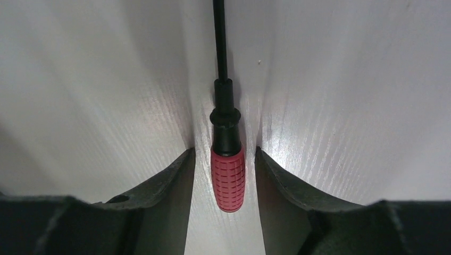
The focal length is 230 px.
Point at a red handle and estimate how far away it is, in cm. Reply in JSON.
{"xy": [227, 166], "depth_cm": 12.9}
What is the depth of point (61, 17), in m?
0.096
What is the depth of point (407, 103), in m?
0.126
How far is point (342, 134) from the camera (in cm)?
14.1
